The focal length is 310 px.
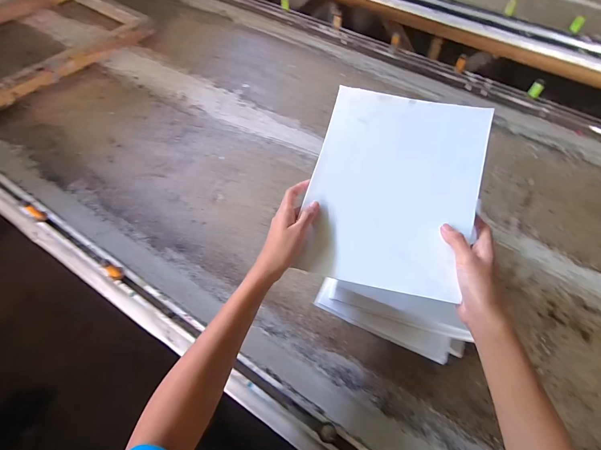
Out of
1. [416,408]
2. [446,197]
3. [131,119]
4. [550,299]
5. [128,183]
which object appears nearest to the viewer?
[446,197]

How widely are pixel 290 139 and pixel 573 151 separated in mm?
648

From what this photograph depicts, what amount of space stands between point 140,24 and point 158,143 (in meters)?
0.486

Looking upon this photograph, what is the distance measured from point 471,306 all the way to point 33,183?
30.45 inches

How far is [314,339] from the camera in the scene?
0.481m

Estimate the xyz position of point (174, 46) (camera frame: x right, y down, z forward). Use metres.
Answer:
(-0.358, -0.506, 0.885)

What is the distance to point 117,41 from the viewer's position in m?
0.815

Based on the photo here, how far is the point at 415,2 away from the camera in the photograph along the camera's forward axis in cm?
106.2

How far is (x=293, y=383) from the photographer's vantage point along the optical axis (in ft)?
1.458

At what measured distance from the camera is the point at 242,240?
1.883 ft

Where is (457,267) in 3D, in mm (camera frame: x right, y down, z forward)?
(178, 48, 355)

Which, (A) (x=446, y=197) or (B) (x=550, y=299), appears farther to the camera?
(B) (x=550, y=299)

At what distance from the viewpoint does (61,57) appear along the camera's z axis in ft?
2.533

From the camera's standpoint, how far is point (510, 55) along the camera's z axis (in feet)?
3.380

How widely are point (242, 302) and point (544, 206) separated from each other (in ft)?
2.109

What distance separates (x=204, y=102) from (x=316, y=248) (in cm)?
56.0

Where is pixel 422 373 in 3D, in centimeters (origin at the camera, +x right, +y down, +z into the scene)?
(18.2, 22.2, 46.5)

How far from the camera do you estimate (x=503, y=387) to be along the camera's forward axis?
0.315 m

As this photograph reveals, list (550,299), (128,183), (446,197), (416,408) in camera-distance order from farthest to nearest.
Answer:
1. (128,183)
2. (550,299)
3. (416,408)
4. (446,197)

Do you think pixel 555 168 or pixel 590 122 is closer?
pixel 555 168

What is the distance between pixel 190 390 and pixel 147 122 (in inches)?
24.52

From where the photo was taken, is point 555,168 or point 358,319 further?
point 555,168

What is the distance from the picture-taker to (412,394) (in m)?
0.449
